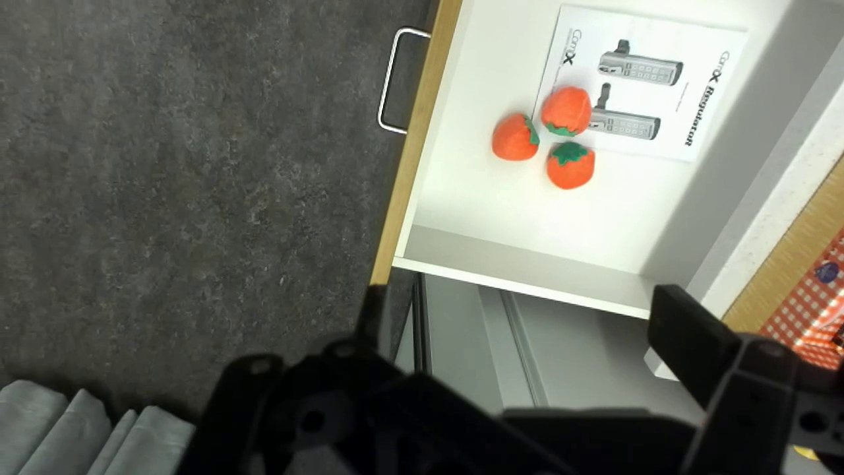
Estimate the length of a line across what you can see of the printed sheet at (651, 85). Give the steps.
True size ≈ 21.0 cm
Endpoints: (544, 70), (720, 96)
Size in the image = √((720 − 544)² + (96 − 70)²) = 178 px
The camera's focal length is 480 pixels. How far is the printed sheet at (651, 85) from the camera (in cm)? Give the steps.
Distance from the camera = focal length × true size / size in the image = 480 × 21.0 / 178 = 56.6 cm
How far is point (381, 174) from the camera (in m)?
1.388
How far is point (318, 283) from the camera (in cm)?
156.6
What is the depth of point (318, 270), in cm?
154.1
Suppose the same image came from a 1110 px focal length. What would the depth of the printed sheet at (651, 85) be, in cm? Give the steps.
Distance from the camera = focal length × true size / size in the image = 1110 × 21.0 / 178 = 131.0 cm
